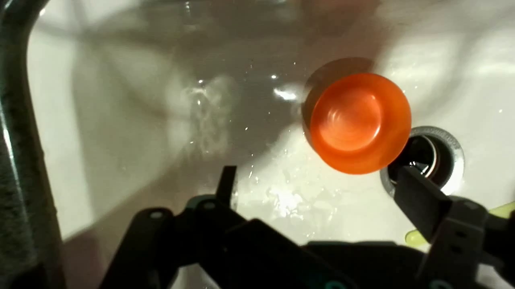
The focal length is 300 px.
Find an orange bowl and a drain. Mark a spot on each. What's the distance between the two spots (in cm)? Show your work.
Orange bowl: at (360, 122), depth ≈ 38.1 cm
Drain: at (452, 160), depth ≈ 38.5 cm
Offset across the image ≈ 13.2 cm
Depth offset = 38.5 - 38.1 = 0.4 cm
Distance = sqrt(offset across the image^2 + depth offset^2) = sqrt(13.2^2 + 0.4^2) = 13.2 cm
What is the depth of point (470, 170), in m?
0.391
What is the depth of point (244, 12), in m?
0.359
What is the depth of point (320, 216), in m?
0.416
